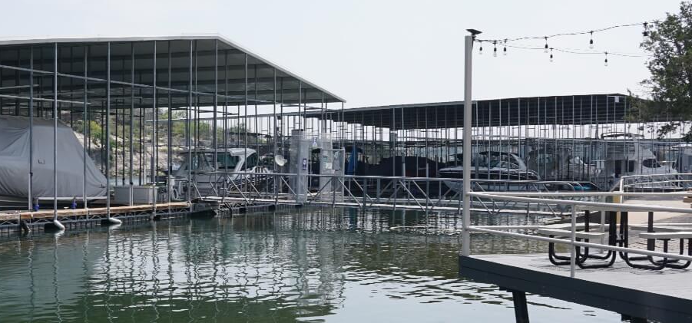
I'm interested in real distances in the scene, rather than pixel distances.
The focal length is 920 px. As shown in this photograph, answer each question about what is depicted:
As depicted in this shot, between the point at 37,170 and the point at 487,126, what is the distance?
21719 millimetres

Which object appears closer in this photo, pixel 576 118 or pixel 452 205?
pixel 452 205

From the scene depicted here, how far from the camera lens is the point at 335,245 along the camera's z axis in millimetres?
23342

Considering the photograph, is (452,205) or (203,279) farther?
(452,205)

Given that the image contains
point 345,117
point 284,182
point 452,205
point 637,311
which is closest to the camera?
point 637,311

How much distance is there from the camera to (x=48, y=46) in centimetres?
2828

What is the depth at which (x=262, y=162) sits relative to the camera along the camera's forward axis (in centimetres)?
4128

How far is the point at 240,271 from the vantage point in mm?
18350

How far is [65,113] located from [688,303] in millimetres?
40537

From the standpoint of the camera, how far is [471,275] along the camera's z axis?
1220 centimetres

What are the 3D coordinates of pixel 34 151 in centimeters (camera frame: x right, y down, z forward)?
(-960, -29, 2747)

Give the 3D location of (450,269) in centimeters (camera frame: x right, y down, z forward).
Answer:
(202, 213, 1862)

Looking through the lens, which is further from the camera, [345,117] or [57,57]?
[345,117]

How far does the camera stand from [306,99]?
3798 cm

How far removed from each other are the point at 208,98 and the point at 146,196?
20.7 feet

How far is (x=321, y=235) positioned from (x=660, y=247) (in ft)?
41.4

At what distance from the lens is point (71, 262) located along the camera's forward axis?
19163 mm

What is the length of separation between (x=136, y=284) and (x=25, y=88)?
21.8 metres

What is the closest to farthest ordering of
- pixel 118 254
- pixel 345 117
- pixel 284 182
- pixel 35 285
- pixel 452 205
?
pixel 35 285 < pixel 118 254 < pixel 452 205 < pixel 284 182 < pixel 345 117

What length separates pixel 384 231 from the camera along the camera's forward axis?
27.0 meters

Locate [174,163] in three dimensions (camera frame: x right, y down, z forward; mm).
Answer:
(-10873, 112, 57351)

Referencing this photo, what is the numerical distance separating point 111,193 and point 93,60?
4.72 meters

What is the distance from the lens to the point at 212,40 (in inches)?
1150
